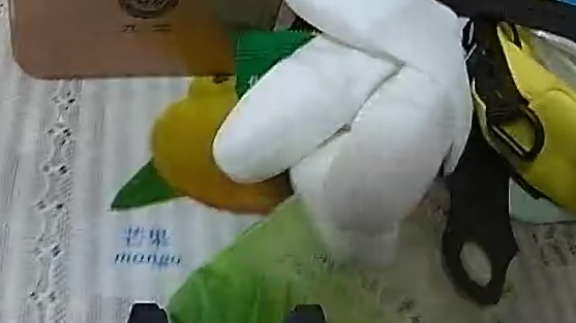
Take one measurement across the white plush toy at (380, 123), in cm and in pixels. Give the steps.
Real span ≈ 4.9 cm
Edges: (263, 75), (459, 155)
Apparent span = √((459 - 263)² + (155 - 75)²) = 212 px
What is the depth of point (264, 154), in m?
0.144
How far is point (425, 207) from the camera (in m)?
0.139
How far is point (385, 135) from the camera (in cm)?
12.9
